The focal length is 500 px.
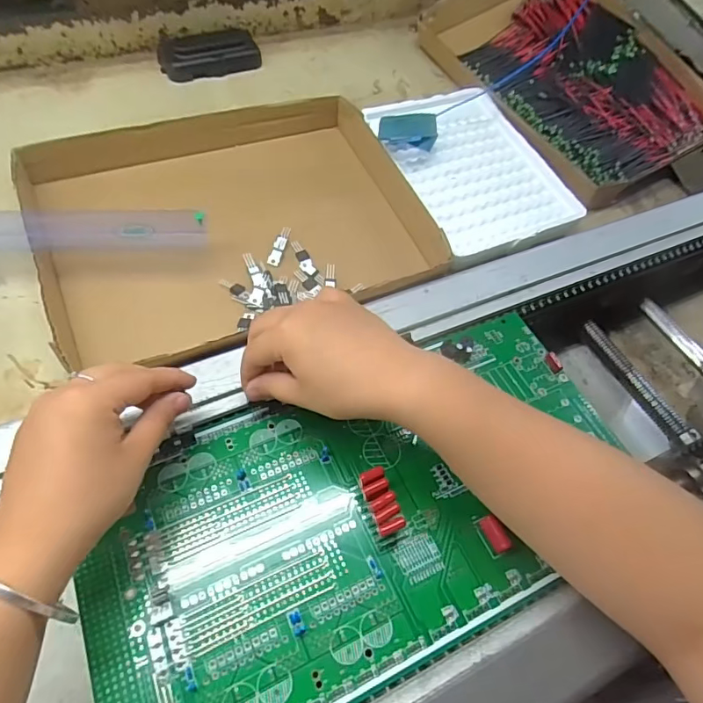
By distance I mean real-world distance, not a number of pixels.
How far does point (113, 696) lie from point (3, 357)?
24.2 centimetres

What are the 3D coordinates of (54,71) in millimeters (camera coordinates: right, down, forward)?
(-310, -292, 521)

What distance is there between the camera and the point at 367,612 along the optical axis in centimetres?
28.9

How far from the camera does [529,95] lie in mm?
540

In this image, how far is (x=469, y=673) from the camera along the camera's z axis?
267mm

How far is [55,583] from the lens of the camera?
0.228 meters

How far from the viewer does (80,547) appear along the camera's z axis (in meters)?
0.237

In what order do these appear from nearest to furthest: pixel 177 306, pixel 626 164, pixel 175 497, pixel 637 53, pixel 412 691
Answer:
pixel 412 691 < pixel 175 497 < pixel 177 306 < pixel 626 164 < pixel 637 53

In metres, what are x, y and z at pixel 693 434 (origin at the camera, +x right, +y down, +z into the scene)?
(0.304, 0.074, 0.443)

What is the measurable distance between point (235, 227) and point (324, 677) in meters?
0.359

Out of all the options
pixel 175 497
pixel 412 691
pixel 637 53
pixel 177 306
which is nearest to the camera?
pixel 412 691

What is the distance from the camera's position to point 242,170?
47.7 cm

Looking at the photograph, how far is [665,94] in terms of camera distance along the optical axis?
0.554 meters

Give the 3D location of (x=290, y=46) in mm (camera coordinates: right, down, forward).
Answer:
(-72, -360, 589)

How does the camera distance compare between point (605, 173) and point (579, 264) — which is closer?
point (579, 264)

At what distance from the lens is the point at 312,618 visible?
284 millimetres

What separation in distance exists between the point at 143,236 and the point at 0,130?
235mm

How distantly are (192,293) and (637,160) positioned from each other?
459mm

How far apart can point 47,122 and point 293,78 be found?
256 mm

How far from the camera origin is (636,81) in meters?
0.555

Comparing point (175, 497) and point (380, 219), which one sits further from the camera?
point (380, 219)

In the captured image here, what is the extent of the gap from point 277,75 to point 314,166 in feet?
0.499

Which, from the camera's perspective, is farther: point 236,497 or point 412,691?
point 236,497
